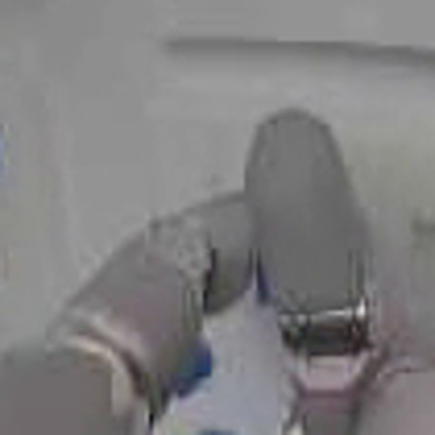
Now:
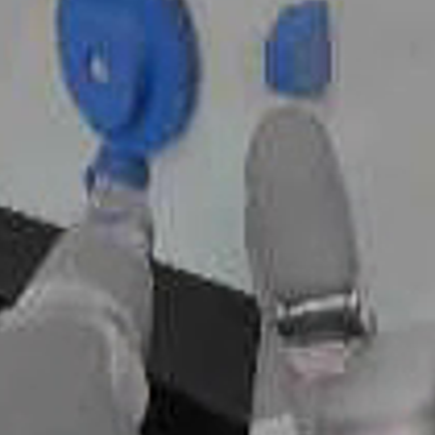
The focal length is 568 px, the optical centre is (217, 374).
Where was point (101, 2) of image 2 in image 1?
out of view
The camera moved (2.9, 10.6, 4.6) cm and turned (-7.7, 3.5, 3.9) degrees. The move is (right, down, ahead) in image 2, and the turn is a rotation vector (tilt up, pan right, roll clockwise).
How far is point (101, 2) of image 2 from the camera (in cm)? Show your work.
Match in image 1: out of view, so can't triangulate
Depth by eye ≈ 16.7 cm
